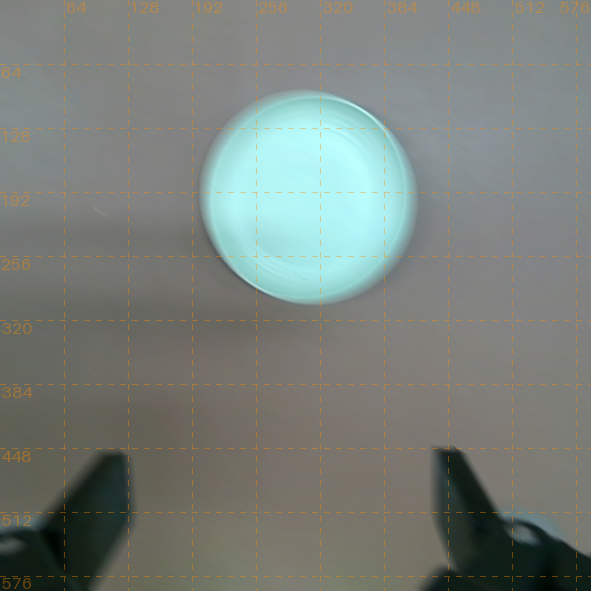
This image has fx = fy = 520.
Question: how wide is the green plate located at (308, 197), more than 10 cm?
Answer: Yes

